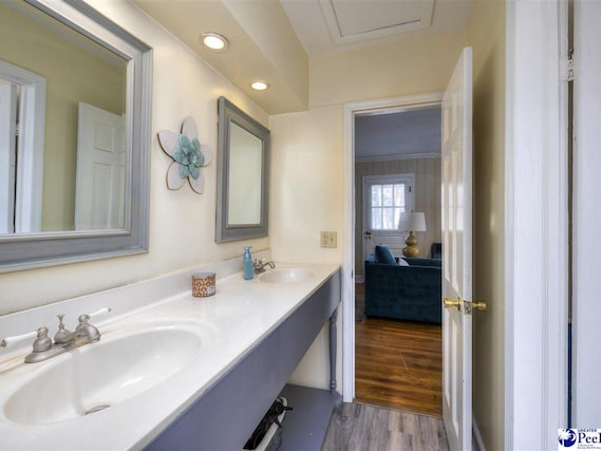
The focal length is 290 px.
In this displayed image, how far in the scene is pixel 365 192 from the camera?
19.0 feet

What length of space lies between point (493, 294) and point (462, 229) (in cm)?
31

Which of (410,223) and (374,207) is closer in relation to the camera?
(410,223)

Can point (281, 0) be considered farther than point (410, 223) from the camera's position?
No

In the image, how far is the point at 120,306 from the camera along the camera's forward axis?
0.92 metres

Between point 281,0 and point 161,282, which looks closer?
point 161,282

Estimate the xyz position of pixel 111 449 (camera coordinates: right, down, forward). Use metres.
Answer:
(-0.26, 0.31, 0.38)

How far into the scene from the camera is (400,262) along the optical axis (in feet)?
13.2

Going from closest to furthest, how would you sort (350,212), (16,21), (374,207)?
(16,21)
(350,212)
(374,207)

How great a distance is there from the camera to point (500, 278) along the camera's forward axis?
117cm

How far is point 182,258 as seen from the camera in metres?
1.26

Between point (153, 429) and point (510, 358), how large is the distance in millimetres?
1092

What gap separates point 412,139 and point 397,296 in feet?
8.03

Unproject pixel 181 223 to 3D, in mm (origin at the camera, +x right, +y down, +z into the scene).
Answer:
(-532, -9, 1258)

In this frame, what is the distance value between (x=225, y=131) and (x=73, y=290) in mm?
1035

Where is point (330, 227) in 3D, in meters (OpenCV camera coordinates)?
(0.20, 0.02, 2.05)

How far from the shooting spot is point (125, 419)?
1.44ft

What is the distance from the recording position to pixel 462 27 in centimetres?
183

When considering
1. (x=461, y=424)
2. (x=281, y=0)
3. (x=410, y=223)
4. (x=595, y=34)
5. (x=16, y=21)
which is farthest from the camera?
(x=410, y=223)

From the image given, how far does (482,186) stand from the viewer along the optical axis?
146cm

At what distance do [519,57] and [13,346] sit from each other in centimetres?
163

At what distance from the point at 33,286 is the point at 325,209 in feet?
5.30

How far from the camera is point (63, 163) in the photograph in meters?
0.80
